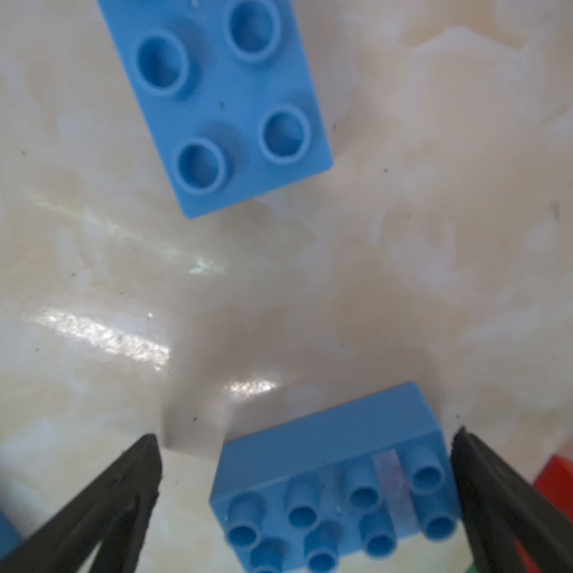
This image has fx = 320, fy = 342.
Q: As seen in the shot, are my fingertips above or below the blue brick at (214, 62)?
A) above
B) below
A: B
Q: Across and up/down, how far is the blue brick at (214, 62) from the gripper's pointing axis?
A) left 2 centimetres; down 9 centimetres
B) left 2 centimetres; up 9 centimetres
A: B
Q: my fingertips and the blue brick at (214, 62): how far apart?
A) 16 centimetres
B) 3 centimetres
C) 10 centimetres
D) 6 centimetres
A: C
